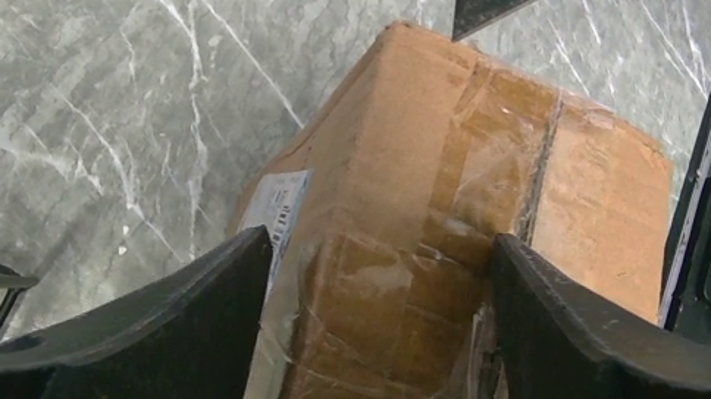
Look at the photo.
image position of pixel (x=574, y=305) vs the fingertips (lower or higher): Lower.
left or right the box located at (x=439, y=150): Right.
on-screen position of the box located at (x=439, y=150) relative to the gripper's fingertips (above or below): Above.
